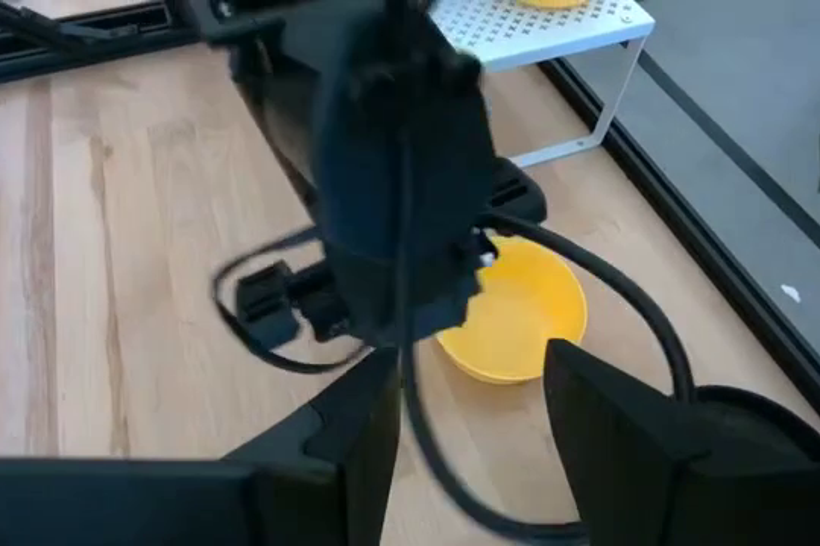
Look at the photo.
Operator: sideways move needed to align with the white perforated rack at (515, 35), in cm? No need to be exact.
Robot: right by 6cm
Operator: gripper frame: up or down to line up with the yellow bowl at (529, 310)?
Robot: down
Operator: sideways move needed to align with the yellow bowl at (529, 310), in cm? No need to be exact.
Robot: right by 8cm
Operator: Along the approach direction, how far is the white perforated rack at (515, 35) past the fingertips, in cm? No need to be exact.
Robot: 34cm
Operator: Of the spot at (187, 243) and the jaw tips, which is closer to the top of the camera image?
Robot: the spot at (187, 243)
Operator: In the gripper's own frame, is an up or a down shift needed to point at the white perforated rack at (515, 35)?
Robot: up
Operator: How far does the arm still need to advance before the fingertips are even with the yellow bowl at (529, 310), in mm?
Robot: 280mm
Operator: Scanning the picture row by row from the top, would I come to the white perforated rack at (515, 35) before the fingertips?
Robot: yes
